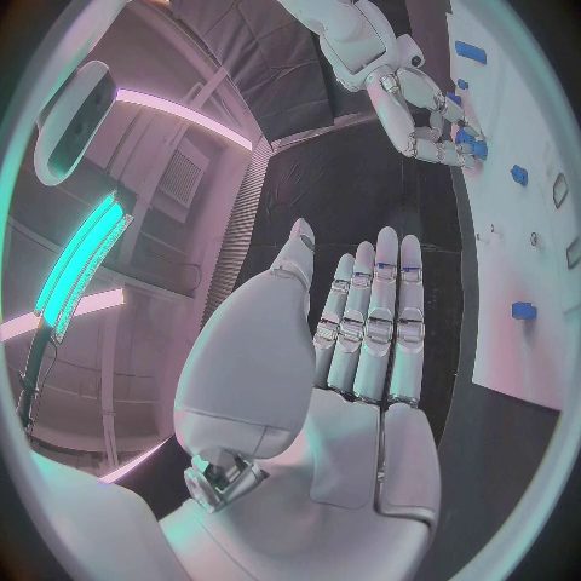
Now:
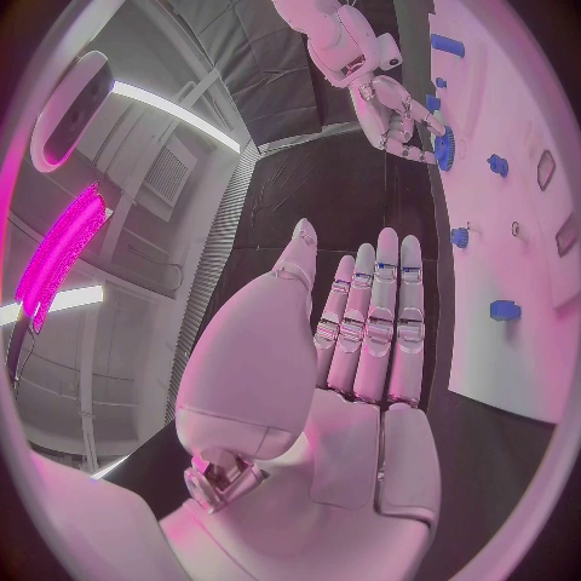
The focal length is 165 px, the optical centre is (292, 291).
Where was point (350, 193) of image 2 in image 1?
[367, 185]
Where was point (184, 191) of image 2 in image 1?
[198, 192]
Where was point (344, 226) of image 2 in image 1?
[362, 220]
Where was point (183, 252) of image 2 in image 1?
[200, 251]
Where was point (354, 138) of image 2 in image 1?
[368, 128]
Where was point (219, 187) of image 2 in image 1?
[233, 185]
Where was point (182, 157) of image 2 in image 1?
[194, 159]
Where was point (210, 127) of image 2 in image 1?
[220, 127]
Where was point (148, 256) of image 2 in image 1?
[165, 257]
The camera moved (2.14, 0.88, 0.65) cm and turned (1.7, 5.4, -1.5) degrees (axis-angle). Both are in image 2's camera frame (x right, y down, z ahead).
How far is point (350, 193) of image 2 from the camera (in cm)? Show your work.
In image 1: (367, 185)
Lens distortion: too large to triangulate
Depth by eye ~ 77.8 cm
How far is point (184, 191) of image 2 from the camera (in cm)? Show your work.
In image 1: (198, 192)
Lens distortion: too large to triangulate
Depth by eye ~ 151.1 cm
